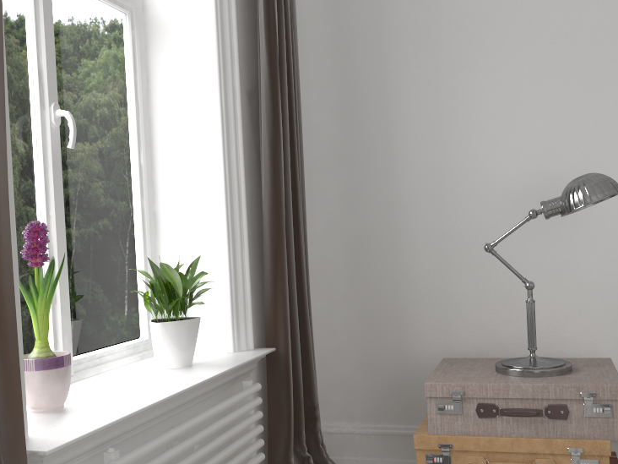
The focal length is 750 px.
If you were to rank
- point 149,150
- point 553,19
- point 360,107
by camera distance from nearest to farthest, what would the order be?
point 149,150 < point 553,19 < point 360,107

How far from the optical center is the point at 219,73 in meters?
2.69

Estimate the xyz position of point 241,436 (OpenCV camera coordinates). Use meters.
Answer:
(-0.24, 0.72, 2.61)

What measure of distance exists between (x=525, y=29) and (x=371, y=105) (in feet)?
2.37

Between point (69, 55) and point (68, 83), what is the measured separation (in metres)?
0.09

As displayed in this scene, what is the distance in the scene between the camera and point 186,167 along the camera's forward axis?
8.94 feet

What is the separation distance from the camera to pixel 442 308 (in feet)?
10.7

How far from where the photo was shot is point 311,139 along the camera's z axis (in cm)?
345

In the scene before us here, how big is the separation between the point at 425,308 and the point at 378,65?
1100 mm

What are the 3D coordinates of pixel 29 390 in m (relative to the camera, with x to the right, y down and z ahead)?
(-0.68, 0.39, 1.82)

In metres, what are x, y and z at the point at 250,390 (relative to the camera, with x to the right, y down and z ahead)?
(-0.19, 0.52, 2.43)

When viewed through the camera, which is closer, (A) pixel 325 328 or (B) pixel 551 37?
(B) pixel 551 37

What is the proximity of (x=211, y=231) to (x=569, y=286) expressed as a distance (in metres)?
1.52

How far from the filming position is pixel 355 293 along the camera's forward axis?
339 cm

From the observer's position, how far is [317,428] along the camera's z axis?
2.92 m

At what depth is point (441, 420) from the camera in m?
2.57

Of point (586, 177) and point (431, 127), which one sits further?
point (431, 127)

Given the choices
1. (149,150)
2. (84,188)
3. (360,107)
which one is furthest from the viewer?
(360,107)

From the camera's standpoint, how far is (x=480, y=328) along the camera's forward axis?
3.22 m

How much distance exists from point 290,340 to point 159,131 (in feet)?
3.00

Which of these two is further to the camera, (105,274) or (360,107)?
(360,107)

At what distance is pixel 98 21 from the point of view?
255 cm

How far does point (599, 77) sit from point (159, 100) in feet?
5.81
